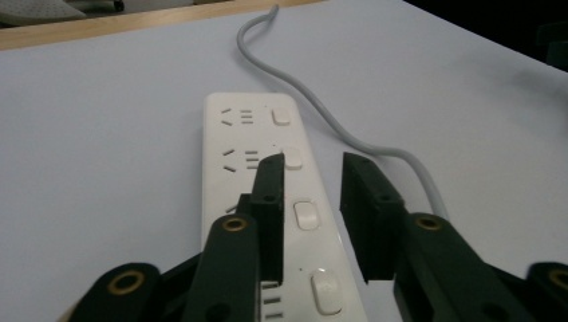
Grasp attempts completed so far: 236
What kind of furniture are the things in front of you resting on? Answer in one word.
Table
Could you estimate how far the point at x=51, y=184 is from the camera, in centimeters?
18.2 cm
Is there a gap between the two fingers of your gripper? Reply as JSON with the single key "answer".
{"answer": "yes"}
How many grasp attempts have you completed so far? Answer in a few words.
236 grasp attempts
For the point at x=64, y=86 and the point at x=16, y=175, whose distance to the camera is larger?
the point at x=64, y=86
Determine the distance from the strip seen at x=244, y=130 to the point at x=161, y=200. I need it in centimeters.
7.0 cm
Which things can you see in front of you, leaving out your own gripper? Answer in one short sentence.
I see a white power strip with switches and a grey cable.
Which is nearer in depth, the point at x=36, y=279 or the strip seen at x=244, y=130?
the point at x=36, y=279
